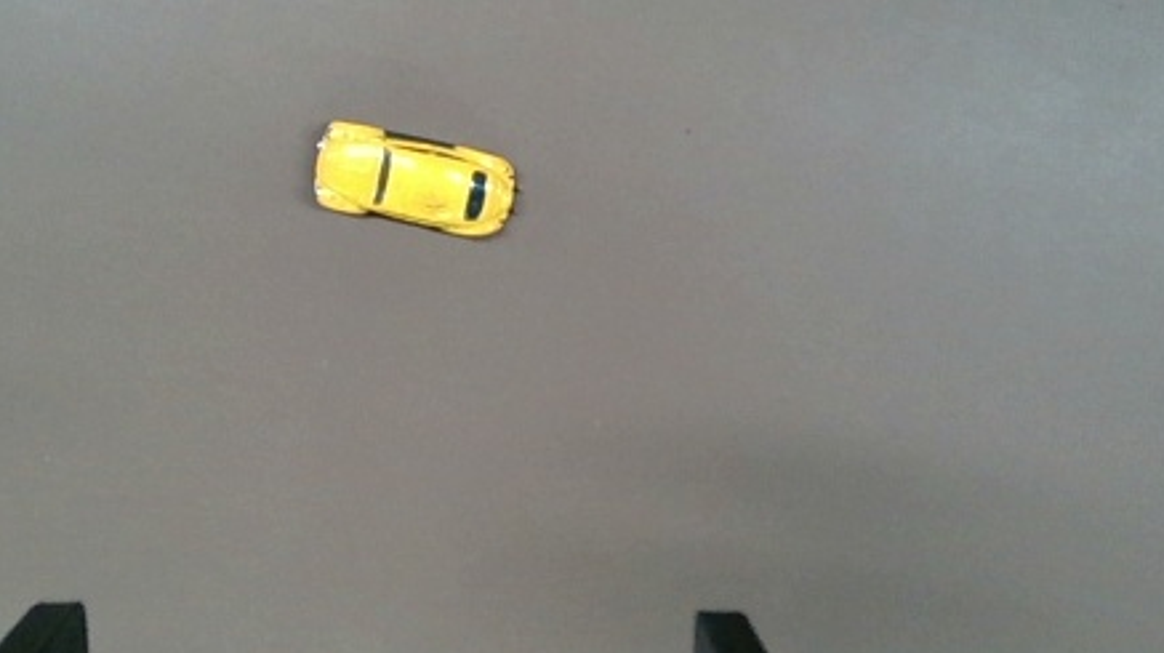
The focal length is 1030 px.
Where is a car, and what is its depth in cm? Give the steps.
Position in the image: (416, 179)
Edges: (316, 161), (515, 201)
Size in the image = √((515 − 316)² + (201 − 161)²) = 203 px
Physical size ≈ 10.7 cm
Depth = focal length × physical size / size in the image = 1030 × 10.7 / 203 = 54.3 cm
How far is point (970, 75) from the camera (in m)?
0.562
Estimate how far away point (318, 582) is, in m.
0.597
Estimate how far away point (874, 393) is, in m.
0.582
